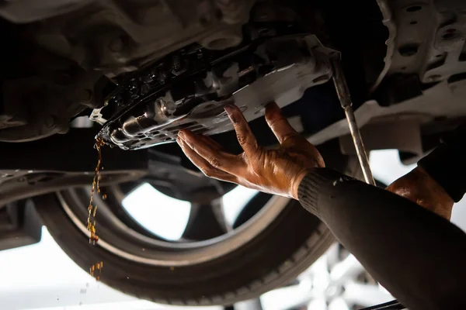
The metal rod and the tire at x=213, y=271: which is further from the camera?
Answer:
The tire.
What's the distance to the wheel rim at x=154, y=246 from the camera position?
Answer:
About 1.495 metres.
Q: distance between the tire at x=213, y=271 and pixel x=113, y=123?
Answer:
About 0.477 metres.
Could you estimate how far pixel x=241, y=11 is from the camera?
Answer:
About 0.870 metres.
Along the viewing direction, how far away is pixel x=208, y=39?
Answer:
About 0.911 metres.
